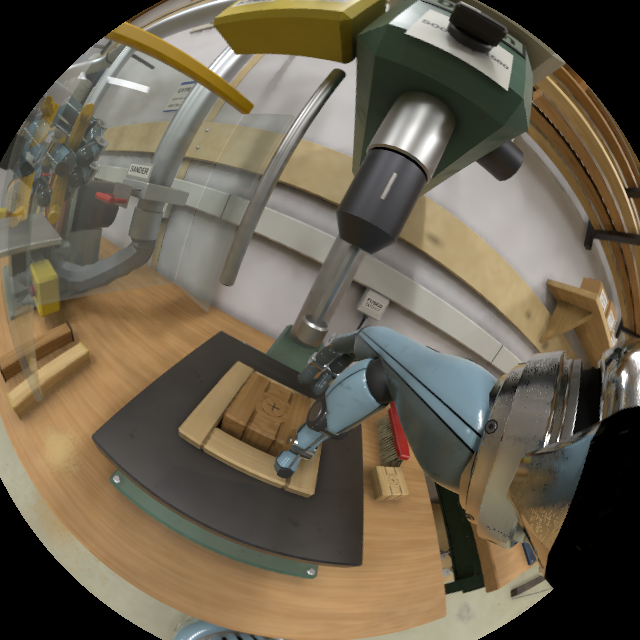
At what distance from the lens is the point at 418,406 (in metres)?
0.062

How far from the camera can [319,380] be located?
0.229m

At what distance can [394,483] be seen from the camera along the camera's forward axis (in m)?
0.317

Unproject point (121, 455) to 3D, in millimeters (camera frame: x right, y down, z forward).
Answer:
(-149, 101, 87)

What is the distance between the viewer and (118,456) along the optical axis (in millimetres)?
85

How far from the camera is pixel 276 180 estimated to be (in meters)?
0.124

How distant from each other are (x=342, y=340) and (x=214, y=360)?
0.164 metres

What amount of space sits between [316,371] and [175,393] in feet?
0.491

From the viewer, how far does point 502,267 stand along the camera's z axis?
19.13 inches

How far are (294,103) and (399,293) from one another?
27.11 inches

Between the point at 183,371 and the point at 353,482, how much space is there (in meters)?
0.214

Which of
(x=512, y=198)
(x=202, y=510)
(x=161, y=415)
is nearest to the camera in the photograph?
(x=202, y=510)

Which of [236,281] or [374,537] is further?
[236,281]

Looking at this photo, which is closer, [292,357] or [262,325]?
[292,357]

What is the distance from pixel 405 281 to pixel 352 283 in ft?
0.489

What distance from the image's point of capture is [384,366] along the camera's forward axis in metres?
0.099

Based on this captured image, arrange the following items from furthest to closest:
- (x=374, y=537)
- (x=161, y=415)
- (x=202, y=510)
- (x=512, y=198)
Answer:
(x=512, y=198) > (x=374, y=537) > (x=161, y=415) > (x=202, y=510)

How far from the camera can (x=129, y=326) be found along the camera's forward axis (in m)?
0.375

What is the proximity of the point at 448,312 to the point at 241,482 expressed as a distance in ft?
2.041

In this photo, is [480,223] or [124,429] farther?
[480,223]

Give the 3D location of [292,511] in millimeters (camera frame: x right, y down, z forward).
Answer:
(-22, 154, 123)

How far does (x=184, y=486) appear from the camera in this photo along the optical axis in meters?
0.101

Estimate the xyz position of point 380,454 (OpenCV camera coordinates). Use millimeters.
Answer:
(140, 311, 416)
